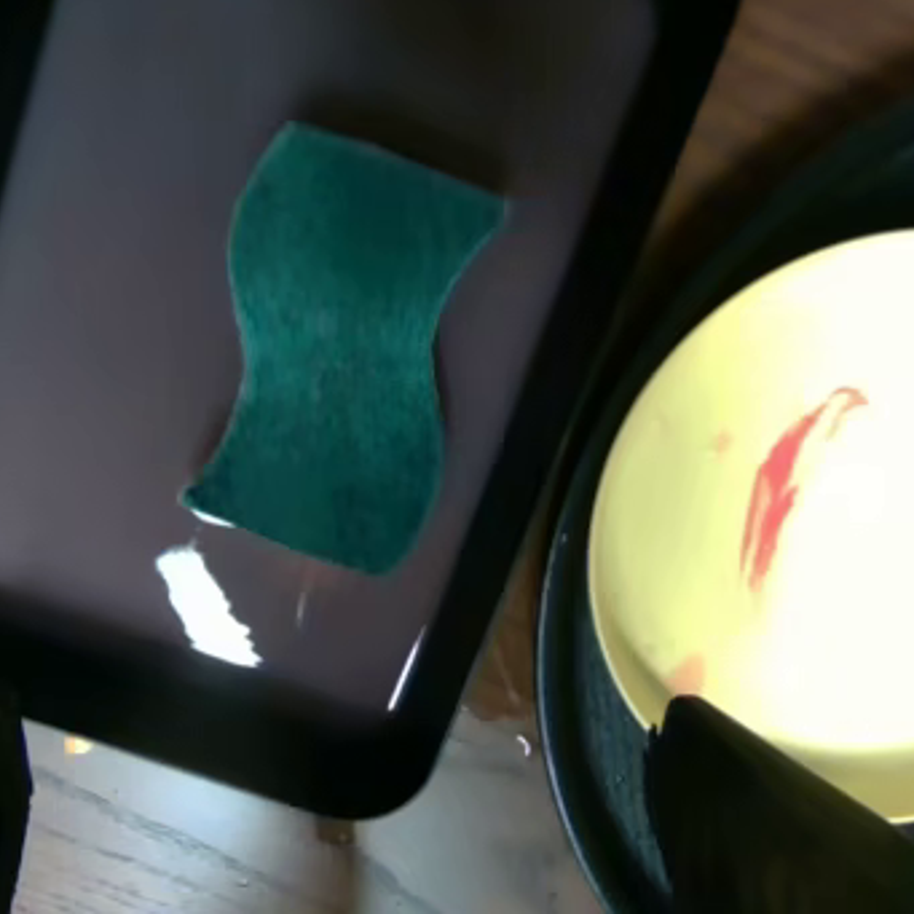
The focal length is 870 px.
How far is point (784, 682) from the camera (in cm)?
28.7
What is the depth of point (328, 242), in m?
0.239
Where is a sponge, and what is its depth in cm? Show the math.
Location: (339, 344)
Edges: (285, 549), (385, 151)
Span in the image = sqrt((385 - 285)^2 + (549 - 151)^2) = 410 px
Actual span ≈ 11.5 cm
Depth = focal length * actual span / span in the image = 870 * 11.5 / 410 = 24.4 cm
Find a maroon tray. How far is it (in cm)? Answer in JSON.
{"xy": [52, 406], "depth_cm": 27.8}
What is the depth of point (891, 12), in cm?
25.2
